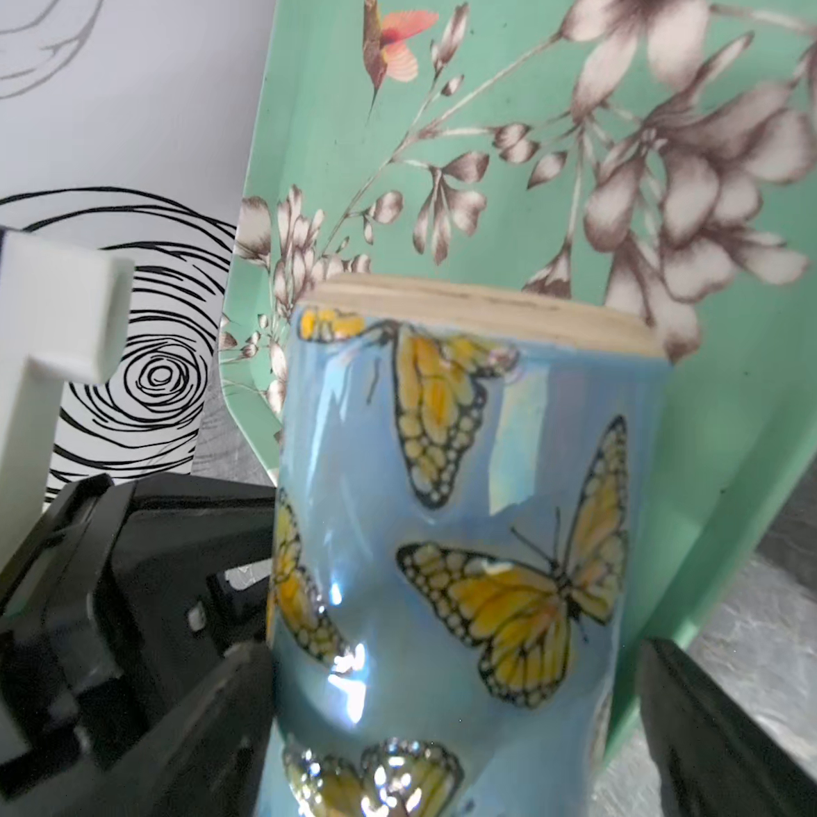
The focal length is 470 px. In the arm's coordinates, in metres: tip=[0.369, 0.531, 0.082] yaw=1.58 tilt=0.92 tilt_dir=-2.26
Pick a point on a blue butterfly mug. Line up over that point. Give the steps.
Blue butterfly mug: pixel (469, 410)
Where the gripper would land: (452, 663)
Error right in the picture ≈ 0.020 m
Error up in the picture ≈ 0.047 m
Picture right, in the arm's axes = (cos(yaw), sin(yaw)) = (cos(1.58), sin(1.58)) = (-0.009, 1.000)
Picture up, in the arm's axes = (-sin(yaw), cos(yaw)) = (-1.000, -0.009)
Move = error right · picture right + error up · picture up = 0.020 · (-0.009, 1.000) + 0.047 · (-1.000, -0.009) = (-0.047, 0.020) m
Goal = tip + move = (0.369, 0.531) + (-0.047, 0.020) = (0.322, 0.551) m
Length of the move = √((-0.047)² + 0.020²) = 0.051 m
Lined up before the move (within 0.02 m)? 0.051 ≥ 0.02, so no
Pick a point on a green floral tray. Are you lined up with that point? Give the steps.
Green floral tray: pixel (618, 144)
Where the gripper would land: (452, 663)
Error right in the picture ≈ 0.012 m
Error up in the picture ≈ 0.120 m
Picture right, in the arm's axes = (cos(yaw), sin(yaw)) = (cos(1.58), sin(1.58)) = (-0.009, 1.000)
Picture up, in the arm's axes = (-sin(yaw), cos(yaw)) = (-1.000, -0.009)
Move = error right · picture right + error up · picture up = 0.012 · (-0.009, 1.000) + 0.120 · (-1.000, -0.009) = (-0.120, 0.011) m
Goal = tip + move = (0.369, 0.531) + (-0.120, 0.011) = (0.249, 0.542) m
Length of the move = √((-0.120)² + 0.011²) = 0.121 m
Lined up (within 0.02 m)? 0.121 ≥ 0.02, so no
